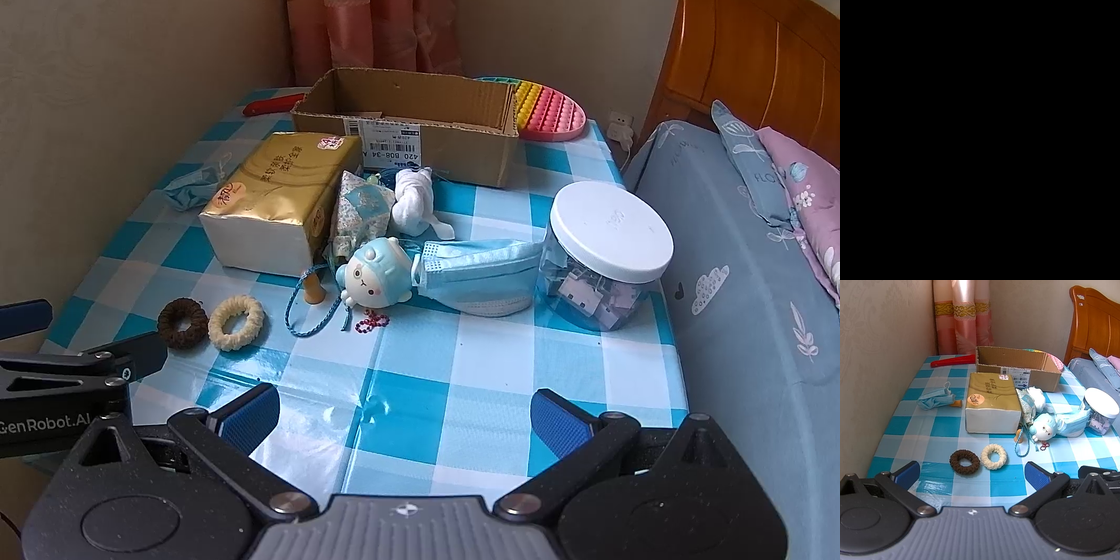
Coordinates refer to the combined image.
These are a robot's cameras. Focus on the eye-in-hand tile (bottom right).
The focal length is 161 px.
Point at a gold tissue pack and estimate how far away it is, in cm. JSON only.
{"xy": [993, 403], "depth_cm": 27.2}
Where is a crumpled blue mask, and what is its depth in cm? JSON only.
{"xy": [935, 397], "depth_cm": 33.4}
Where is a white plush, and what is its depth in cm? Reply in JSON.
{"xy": [1039, 398], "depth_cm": 32.1}
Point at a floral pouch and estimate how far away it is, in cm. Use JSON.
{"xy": [1027, 406], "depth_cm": 29.9}
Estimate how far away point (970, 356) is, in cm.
53.2
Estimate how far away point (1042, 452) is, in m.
0.270
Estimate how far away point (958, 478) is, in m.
0.241
